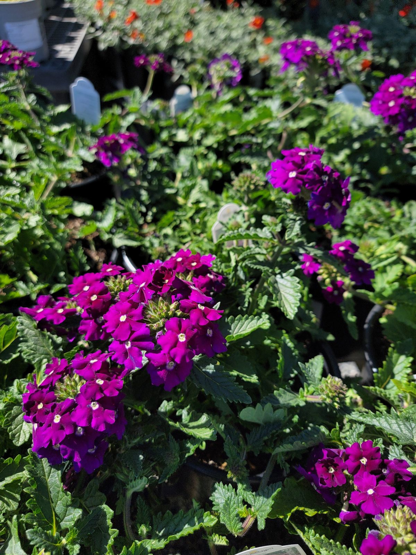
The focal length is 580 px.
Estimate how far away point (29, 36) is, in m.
0.77
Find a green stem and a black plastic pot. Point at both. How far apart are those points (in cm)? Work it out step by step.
Green stem: pixel (263, 281), depth ≈ 48.1 cm
Black plastic pot: pixel (373, 338), depth ≈ 56.2 cm
Gap across the image ≈ 12.8 cm
Depth gap = 56.2 - 48.1 = 8.1 cm
Total distance = sqrt(gap across the image^2 + depth gap^2) = sqrt(12.8^2 + 8.1^2) = 15.1 cm
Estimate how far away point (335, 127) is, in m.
0.71
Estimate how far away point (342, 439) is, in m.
0.42
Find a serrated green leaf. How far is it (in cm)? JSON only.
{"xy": [49, 497], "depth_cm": 38.5}
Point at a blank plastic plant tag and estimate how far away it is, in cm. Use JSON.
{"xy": [85, 101], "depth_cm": 66.1}
